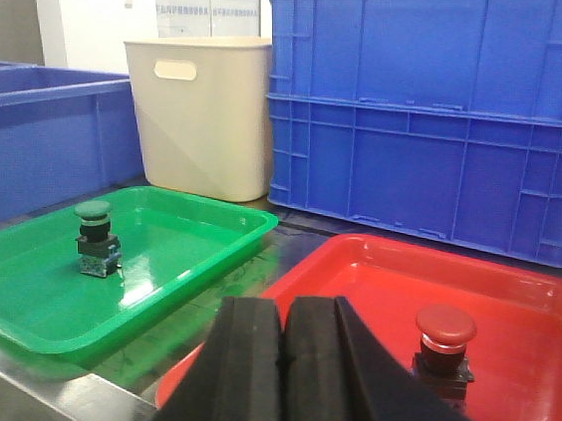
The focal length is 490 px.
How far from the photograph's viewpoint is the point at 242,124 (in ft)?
2.255

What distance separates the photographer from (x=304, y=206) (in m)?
0.697

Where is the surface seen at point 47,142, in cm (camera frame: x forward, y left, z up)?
(69.9, 32.9, 9.6)

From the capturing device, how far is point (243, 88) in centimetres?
66.5

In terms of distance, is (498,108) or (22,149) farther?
(22,149)

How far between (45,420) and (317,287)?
260 millimetres

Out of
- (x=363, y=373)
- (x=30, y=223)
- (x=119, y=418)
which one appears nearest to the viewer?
(x=363, y=373)

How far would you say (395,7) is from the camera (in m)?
0.554

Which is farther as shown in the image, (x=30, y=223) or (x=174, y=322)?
(x=30, y=223)

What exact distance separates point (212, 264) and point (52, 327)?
0.152 m

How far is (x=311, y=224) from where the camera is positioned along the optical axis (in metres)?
0.672

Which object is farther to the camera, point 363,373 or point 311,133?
point 311,133

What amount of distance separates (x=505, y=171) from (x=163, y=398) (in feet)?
1.407

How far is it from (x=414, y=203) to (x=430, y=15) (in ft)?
0.721

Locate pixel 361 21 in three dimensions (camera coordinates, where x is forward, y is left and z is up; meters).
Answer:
(0.579, -0.095, 0.224)

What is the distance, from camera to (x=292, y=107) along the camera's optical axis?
0.659 m

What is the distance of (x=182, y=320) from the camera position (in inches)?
17.87

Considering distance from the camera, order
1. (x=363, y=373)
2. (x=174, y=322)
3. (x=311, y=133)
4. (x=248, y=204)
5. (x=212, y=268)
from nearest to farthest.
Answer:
(x=363, y=373) < (x=174, y=322) < (x=212, y=268) < (x=311, y=133) < (x=248, y=204)

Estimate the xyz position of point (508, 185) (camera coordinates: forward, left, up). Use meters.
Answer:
(0.549, -0.254, 0.028)

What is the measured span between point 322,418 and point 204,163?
0.672 metres

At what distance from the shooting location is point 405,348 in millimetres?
417

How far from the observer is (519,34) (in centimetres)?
50.0

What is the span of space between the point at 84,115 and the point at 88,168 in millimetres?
83
